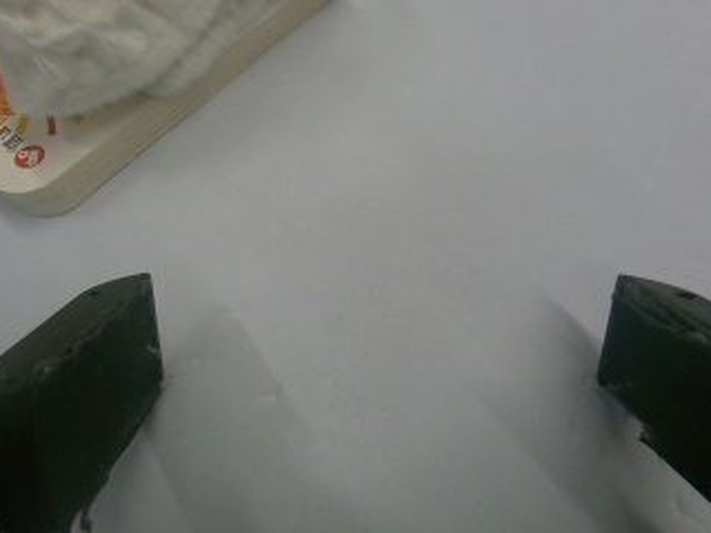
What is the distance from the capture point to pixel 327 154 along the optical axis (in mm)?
125

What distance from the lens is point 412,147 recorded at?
12.6 centimetres

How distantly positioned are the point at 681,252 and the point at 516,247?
1.53 inches

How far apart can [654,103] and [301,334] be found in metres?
0.117

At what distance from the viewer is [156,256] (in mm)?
110

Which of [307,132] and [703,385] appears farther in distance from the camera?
[307,132]

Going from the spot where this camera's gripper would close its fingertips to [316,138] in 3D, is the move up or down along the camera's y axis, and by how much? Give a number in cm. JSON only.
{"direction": "up", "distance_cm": 4.0}

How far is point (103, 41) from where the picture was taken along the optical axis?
0.314 feet

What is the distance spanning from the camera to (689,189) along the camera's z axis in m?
0.124

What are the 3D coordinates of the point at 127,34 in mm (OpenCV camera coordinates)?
(-48, -49, 100)

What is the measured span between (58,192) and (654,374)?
0.405ft

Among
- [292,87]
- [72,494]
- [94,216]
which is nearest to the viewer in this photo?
[72,494]

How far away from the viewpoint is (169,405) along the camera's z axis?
95 mm

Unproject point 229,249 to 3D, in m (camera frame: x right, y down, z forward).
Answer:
(-0.029, -0.004, 0.111)

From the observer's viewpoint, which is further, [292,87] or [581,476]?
[292,87]

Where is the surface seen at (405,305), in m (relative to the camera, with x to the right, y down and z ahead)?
(0.011, 0.008, 0.106)

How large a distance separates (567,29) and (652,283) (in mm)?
104

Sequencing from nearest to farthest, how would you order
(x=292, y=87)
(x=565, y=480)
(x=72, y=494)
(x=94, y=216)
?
(x=72, y=494), (x=565, y=480), (x=94, y=216), (x=292, y=87)

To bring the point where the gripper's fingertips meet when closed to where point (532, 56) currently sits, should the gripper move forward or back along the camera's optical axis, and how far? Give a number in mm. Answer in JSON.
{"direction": "forward", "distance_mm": 31}

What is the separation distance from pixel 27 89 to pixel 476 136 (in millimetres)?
106

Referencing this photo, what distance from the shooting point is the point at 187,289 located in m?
0.106

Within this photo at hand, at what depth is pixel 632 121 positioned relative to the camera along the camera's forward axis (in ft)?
0.437

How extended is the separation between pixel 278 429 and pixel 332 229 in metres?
0.047

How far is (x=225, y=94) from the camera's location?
133 mm

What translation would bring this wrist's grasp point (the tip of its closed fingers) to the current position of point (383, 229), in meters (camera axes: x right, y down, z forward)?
(0.002, -0.015, 0.002)

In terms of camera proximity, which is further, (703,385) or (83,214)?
(83,214)

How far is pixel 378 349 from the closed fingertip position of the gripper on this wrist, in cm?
1.6
